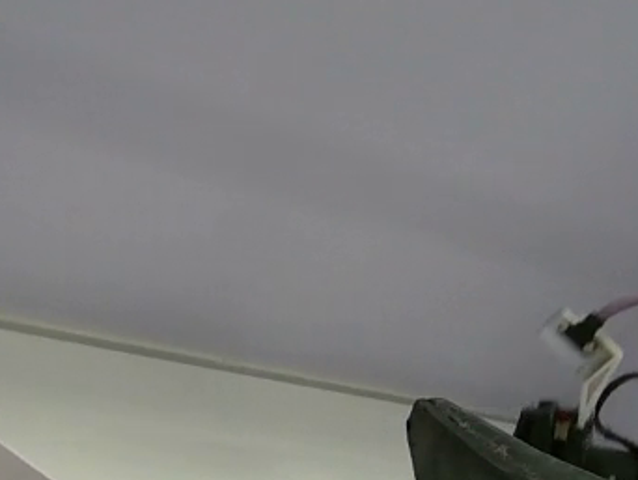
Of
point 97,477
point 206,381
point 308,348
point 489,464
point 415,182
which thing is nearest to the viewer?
point 489,464

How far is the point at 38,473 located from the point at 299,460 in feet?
1.291

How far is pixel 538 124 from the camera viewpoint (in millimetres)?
888

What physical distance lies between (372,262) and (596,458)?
1.659 feet

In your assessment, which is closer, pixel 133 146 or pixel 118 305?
pixel 133 146

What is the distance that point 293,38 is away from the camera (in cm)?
74.4

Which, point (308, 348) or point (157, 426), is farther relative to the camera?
point (308, 348)

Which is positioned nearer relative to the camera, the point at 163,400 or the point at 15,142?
the point at 15,142

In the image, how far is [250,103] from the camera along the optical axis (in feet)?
2.491

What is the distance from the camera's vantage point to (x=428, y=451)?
0.140 metres

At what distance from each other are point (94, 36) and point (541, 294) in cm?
66.5

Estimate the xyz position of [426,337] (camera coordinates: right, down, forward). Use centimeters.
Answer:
(14.1, 13.1, 99.6)

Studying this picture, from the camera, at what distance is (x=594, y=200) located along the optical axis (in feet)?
3.190

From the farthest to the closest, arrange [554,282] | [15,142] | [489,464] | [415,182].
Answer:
[554,282] > [415,182] > [15,142] > [489,464]

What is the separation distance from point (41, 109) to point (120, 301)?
0.236 metres

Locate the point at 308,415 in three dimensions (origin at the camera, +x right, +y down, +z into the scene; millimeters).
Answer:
(-12, 206, 849)

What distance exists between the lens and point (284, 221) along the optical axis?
0.838 meters

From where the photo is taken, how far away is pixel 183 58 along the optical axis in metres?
0.716

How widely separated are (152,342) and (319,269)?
0.219 m

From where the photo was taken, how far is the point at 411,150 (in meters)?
0.849

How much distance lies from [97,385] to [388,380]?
0.439 meters

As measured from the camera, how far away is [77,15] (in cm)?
66.4

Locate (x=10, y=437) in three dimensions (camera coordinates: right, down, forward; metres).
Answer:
(-0.270, 0.172, 0.597)
